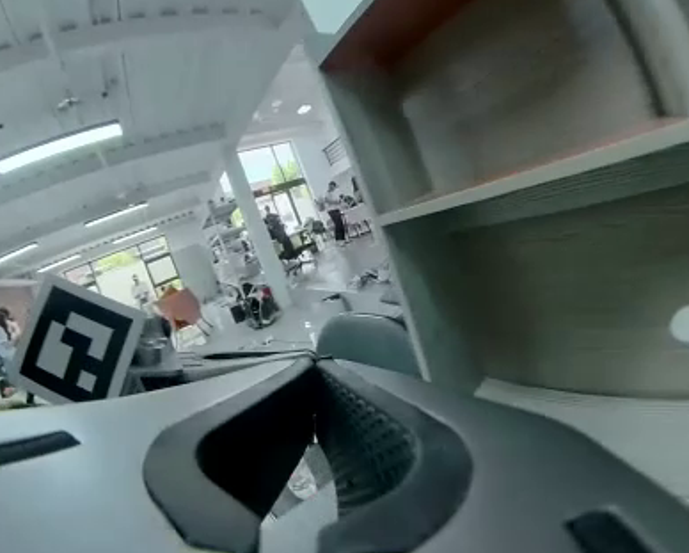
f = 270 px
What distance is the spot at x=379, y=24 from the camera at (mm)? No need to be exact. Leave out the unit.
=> 223
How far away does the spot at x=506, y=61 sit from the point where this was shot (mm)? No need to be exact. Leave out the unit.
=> 221
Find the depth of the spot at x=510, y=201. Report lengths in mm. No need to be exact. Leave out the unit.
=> 302
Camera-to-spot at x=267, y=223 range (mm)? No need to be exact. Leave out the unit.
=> 3509
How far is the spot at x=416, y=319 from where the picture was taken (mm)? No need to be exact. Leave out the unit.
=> 342
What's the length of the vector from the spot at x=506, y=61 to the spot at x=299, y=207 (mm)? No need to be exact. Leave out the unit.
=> 3595
